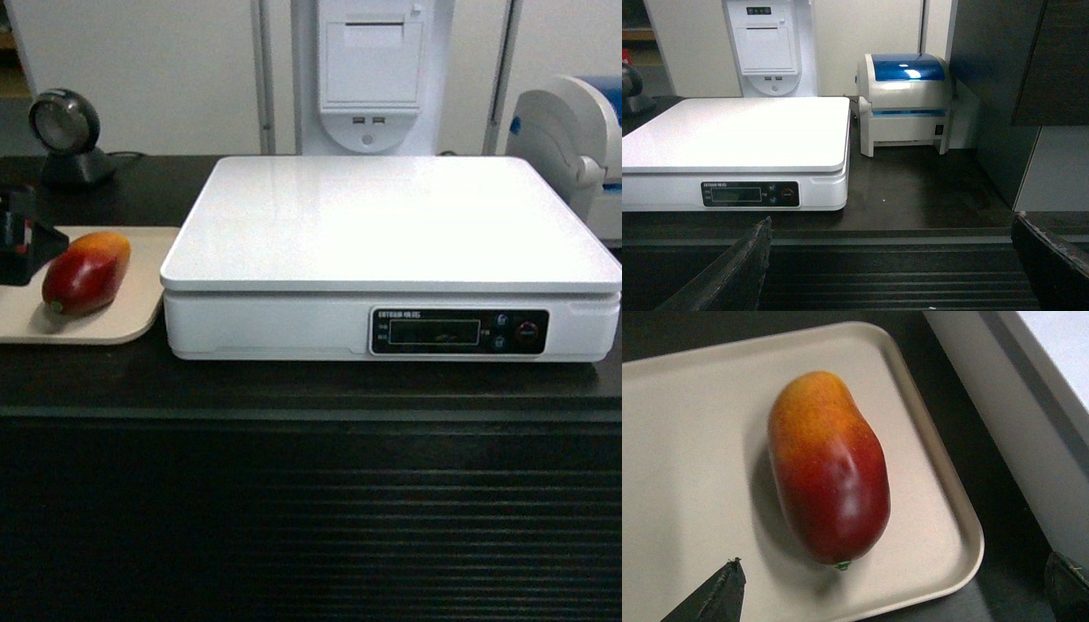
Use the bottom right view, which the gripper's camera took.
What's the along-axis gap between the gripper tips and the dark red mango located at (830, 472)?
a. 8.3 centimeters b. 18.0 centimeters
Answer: a.
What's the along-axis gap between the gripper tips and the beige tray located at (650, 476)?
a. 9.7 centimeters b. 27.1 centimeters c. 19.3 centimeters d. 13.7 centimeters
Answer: d.
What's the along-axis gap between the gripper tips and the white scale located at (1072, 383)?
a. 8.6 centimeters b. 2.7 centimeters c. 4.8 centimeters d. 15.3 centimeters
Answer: a.
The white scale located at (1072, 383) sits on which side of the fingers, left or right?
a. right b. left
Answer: a.
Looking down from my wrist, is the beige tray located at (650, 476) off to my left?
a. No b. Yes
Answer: b.
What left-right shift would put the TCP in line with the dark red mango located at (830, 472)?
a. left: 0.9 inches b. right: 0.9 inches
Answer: a.
